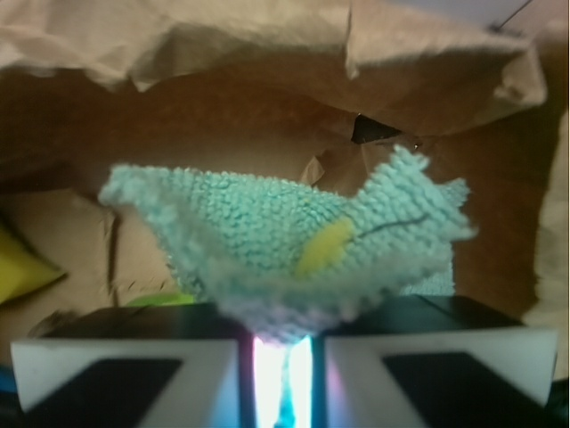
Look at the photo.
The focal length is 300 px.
The z-distance from the camera to point column 405, row 142 is 170 millimetres.
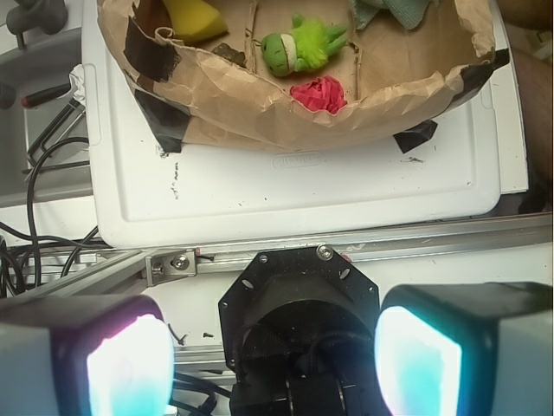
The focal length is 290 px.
The z-distance from the camera to point column 293, row 19 is 258 millimetres.
